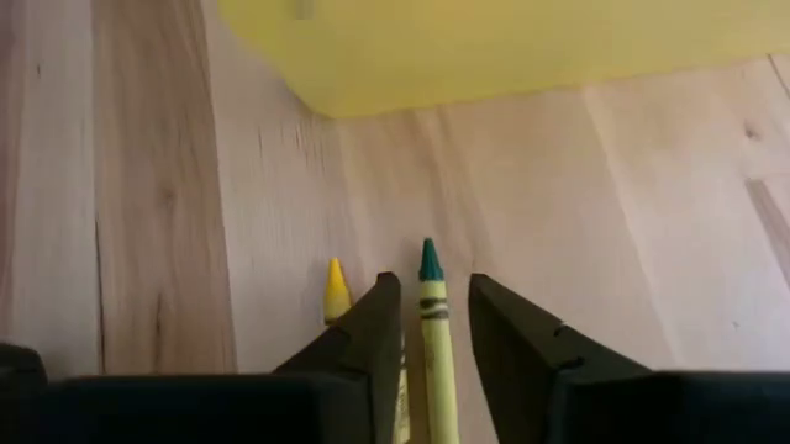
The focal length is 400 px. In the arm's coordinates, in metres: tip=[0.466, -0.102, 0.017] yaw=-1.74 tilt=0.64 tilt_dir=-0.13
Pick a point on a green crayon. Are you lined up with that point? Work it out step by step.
Green crayon: at (432, 323)
Where the gripper would land if lowered vertically: (439, 295)
Offset right in the picture ~ -0.002 m
Offset up in the picture ~ -0.008 m
Picture right, in the arm's axes = (cos(yaw), sin(yaw)) = (cos(-1.74), sin(-1.74)) = (-0.168, -0.986)
Picture up, in the arm's axes = (-sin(yaw), cos(yaw)) = (0.986, -0.168)
Move = offset right * picture right + offset up * picture up = -0.002 * (-0.168, -0.986) + (-0.008) * (0.986, -0.168) = (-0.008, 0.003) m
New position = tip + move = (0.466, -0.102) + (-0.008, 0.003) = (0.458, -0.099) m
Length of the move = sqrt((-0.008)**2 + 0.003**2) = 0.009 m
Lined up (within 0.02 m)? 0.009 < 0.02, so yes
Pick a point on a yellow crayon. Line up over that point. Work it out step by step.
Yellow crayon: at (336, 292)
Where the gripper would land if lowered vertically: (439, 295)
Offset right in the picture ~ -0.032 m
Offset up in the picture ~ 0.002 m
Picture right, in the arm's axes = (cos(yaw), sin(yaw)) = (cos(-1.74), sin(-1.74)) = (-0.168, -0.986)
Picture up, in the arm's axes = (-sin(yaw), cos(yaw)) = (0.986, -0.168)
Move = offset right * picture right + offset up * picture up = -0.032 * (-0.168, -0.986) + 0.002 * (0.986, -0.168) = (0.007, 0.031) m
New position = tip + move = (0.466, -0.102) + (0.007, 0.031) = (0.473, -0.071) m
Length of the move = sqrt(0.007**2 + 0.031**2) = 0.032 m
Lined up before moving (within 0.02 m)? 0.032 >= 0.02, so no
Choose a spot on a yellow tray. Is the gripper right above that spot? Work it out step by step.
Yellow tray: at (519, 43)
Where the gripper would land if lowered vertically: (439, 295)
Offset right in the picture ~ 0.023 m
Offset up in the picture ~ 0.069 m
Picture right, in the arm's axes = (cos(yaw), sin(yaw)) = (cos(-1.74), sin(-1.74)) = (-0.168, -0.986)
Picture up, in the arm's axes = (-sin(yaw), cos(yaw)) = (0.986, -0.168)
Move = offset right * picture right + offset up * picture up = 0.023 * (-0.168, -0.986) + 0.069 * (0.986, -0.168) = (0.064, -0.034) m
New position = tip + move = (0.466, -0.102) + (0.064, -0.034) = (0.530, -0.136) m
Length of the move = sqrt(0.064**2 + (-0.034)**2) = 0.072 m
Lined up (within 0.02 m)? 0.072 >= 0.02, so no
